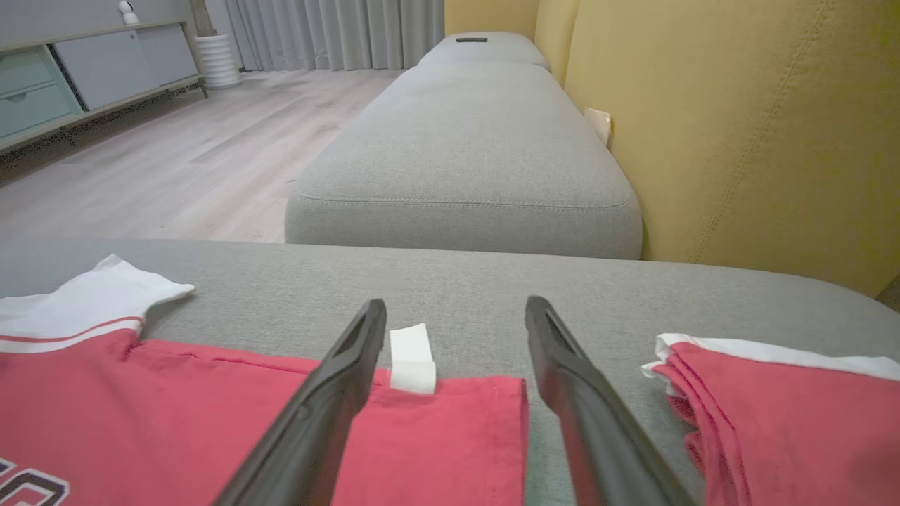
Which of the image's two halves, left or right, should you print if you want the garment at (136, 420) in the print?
left
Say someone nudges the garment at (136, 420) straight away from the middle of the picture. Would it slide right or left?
left
